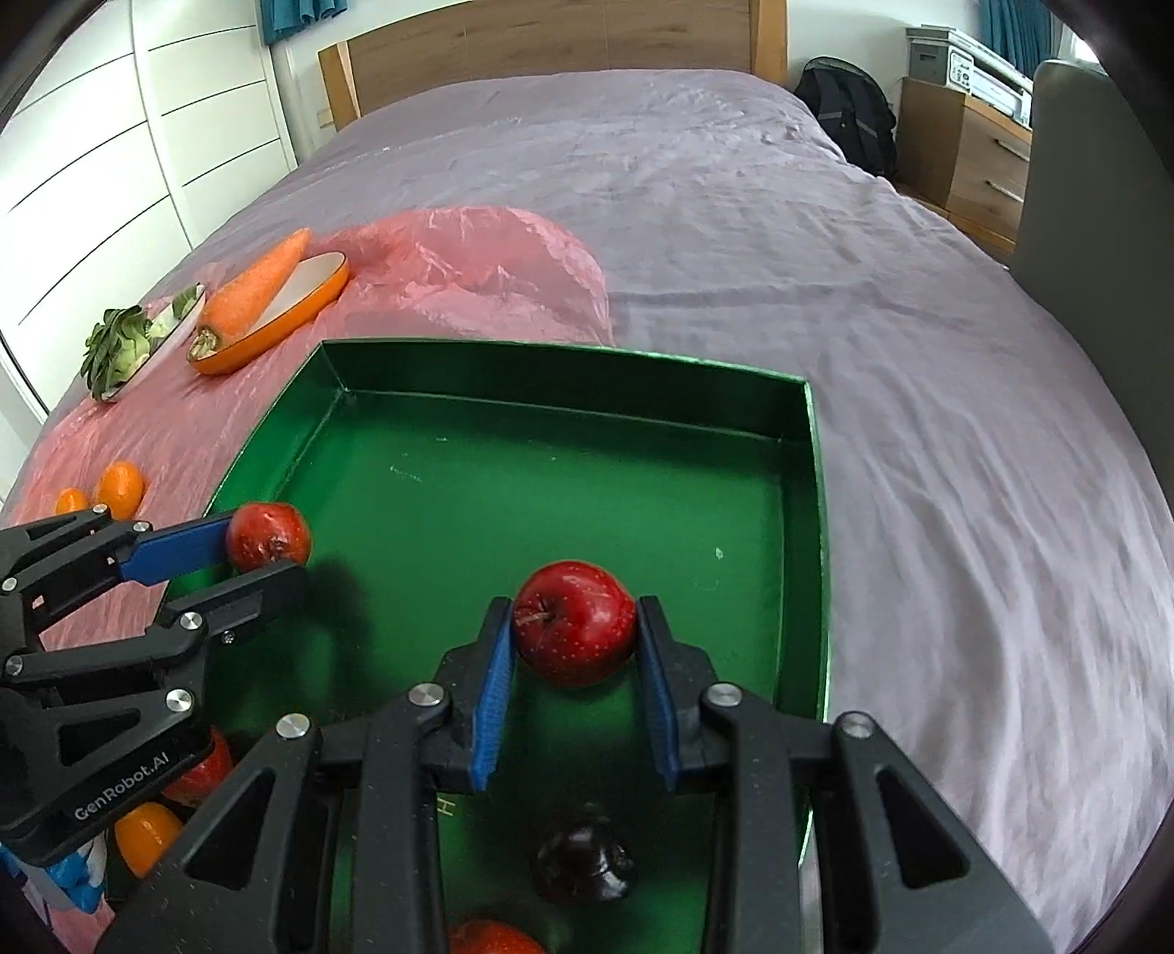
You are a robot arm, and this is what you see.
I'm curious how wide the shiny red apple @ x=572, y=610 is. Measure in cm. A rough figure will do. Return JSON.

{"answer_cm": 3}

the shiny red apple @ x=572, y=610 vs the green tray, which is further away
Return JSON.

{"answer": "green tray"}

From where this photo was taken, how far away is the dark fruit @ x=580, y=862? Measure in cm. A rough figure will do. Return JSON.

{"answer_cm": 8}

